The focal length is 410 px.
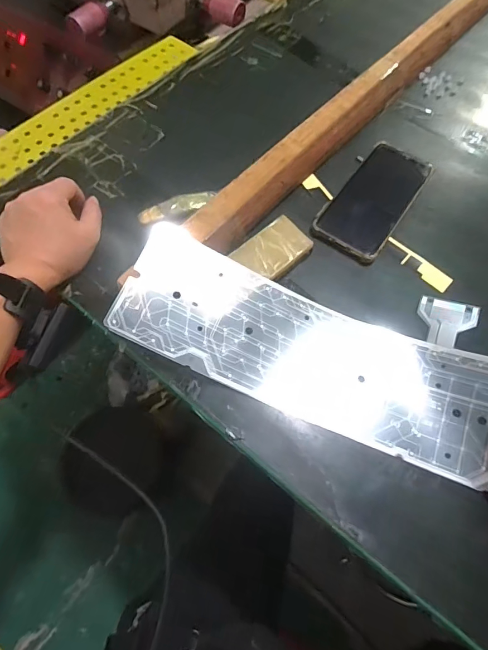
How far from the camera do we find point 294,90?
0.561 m

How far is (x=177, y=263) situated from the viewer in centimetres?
37.8

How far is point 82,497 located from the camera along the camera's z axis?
1.020 m

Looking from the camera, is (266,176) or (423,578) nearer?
(423,578)

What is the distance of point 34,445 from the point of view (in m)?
1.088

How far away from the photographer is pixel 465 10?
59.4 centimetres

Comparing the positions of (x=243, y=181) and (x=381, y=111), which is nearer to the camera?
(x=243, y=181)

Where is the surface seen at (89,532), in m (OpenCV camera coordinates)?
(-0.367, 0.487, 0.988)

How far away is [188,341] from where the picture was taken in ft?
1.207

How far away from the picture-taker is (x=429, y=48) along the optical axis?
0.554 m

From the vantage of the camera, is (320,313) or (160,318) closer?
(160,318)

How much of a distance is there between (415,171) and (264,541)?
580mm

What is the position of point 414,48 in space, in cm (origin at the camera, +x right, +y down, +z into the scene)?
(23.1, -37.9, 53.8)

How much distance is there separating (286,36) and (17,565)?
1213mm

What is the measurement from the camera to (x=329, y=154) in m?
0.485

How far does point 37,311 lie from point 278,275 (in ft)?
0.748

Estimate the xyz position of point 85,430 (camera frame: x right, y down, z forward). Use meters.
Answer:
(-0.355, 0.232, 0.914)

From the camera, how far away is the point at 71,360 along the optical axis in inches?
45.73

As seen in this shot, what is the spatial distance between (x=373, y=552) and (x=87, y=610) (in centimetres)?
84.5

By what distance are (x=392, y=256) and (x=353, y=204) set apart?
0.237 feet

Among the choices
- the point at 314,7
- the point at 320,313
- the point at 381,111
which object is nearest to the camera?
the point at 320,313

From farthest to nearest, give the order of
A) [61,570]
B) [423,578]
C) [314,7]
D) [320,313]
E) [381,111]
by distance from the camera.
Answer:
1. [61,570]
2. [314,7]
3. [381,111]
4. [320,313]
5. [423,578]

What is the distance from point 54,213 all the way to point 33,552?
93.7 centimetres
